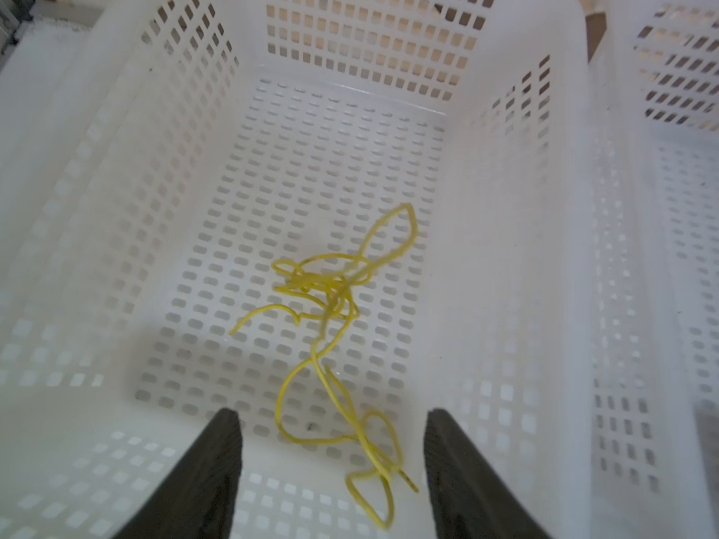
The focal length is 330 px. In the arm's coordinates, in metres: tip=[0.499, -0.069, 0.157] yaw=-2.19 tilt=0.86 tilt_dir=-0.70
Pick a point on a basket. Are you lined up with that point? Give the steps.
Basket: at (25, 210)
Where the gripper would land if lowered vertically: (311, 407)
Gap right in the image ≈ -0.134 m
Gap up in the image ≈ 0.081 m
Image right, in the arm's axes = (cos(yaw), sin(yaw)) = (cos(-2.19), sin(-2.19)) = (-0.580, -0.814)
Image up, in the arm's axes = (-sin(yaw), cos(yaw)) = (0.814, -0.580)
Move = gap right · image right + gap up · image up = -0.134 · (-0.580, -0.814) + 0.081 · (0.814, -0.580) = (0.144, 0.062) m
Goal = tip + move = (0.499, -0.069) + (0.144, 0.062) = (0.643, -0.007) m
Length of the move = √(0.144² + 0.062²) = 0.157 m
Lined up (within 0.02 m)? 0.157 ≥ 0.02, so no
